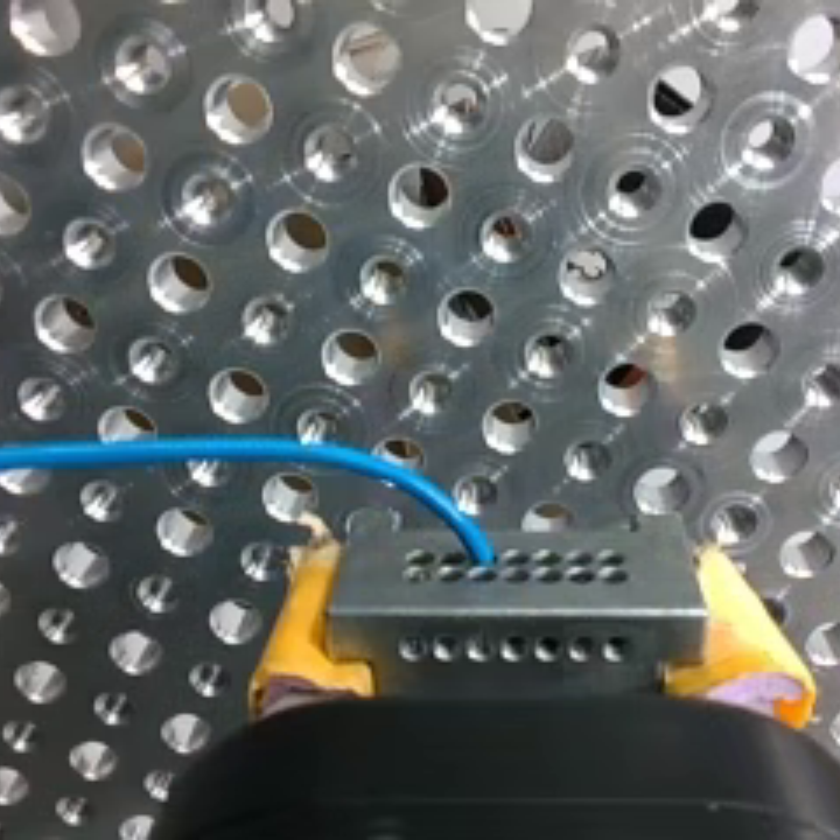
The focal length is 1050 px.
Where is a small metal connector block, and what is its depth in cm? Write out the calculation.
Location: (561, 621)
Endpoints: (329, 618), (700, 604)
Size in pixels = √((700 − 329)² + (618 − 604)²) = 371 px
Actual size ≈ 3.9 cm
Depth = focal length × actual size ÷ size in pixels = 1050 × 3.9 ÷ 371 = 11.0 cm
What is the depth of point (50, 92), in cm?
15.1
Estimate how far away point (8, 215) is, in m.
0.16
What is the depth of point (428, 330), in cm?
16.6
